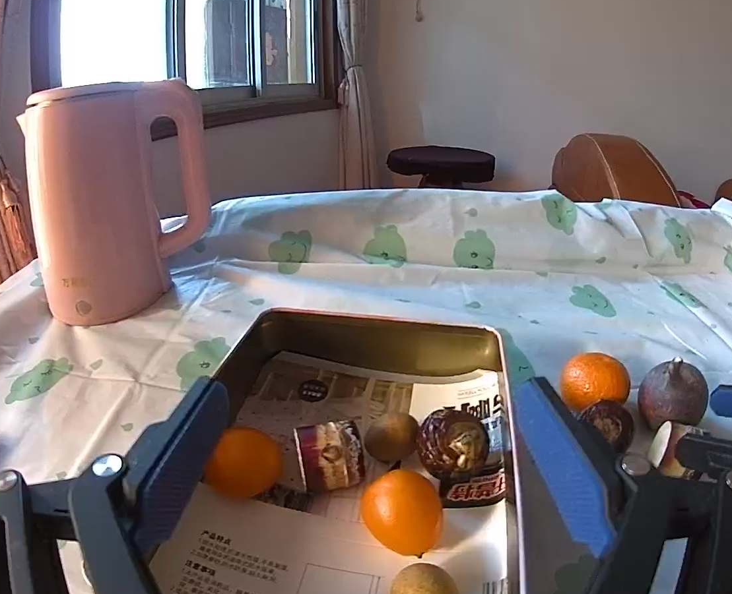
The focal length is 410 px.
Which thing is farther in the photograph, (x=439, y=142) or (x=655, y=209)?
(x=439, y=142)

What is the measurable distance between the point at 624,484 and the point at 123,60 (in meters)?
1.487

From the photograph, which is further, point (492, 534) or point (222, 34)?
point (222, 34)

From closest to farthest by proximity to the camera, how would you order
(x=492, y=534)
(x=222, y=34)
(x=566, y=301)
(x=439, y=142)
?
(x=492, y=534) → (x=566, y=301) → (x=222, y=34) → (x=439, y=142)

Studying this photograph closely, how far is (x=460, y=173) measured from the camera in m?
1.987

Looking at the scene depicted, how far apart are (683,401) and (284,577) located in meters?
0.228

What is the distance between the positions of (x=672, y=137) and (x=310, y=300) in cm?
267.4

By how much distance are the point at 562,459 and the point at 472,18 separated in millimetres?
2646

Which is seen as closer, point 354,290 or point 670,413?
point 670,413

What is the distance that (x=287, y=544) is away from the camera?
157 millimetres

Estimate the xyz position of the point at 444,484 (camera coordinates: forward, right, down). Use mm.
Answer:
(186, 39, 95)

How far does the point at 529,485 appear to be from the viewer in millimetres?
181

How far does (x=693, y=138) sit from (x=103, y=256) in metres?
2.907

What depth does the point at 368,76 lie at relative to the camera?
231.7cm

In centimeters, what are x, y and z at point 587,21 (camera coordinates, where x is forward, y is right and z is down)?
(173.1, 134.1, -163.6)

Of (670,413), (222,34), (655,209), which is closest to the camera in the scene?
(670,413)

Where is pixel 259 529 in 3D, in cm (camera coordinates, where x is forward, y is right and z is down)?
(16.3, -5.0, 11.0)

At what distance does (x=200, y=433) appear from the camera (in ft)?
0.314

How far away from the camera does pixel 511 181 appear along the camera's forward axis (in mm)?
2391

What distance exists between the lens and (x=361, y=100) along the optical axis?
217.9 centimetres

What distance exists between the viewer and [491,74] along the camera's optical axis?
2.119m

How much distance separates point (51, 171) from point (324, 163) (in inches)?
81.54

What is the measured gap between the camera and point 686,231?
39.9 centimetres
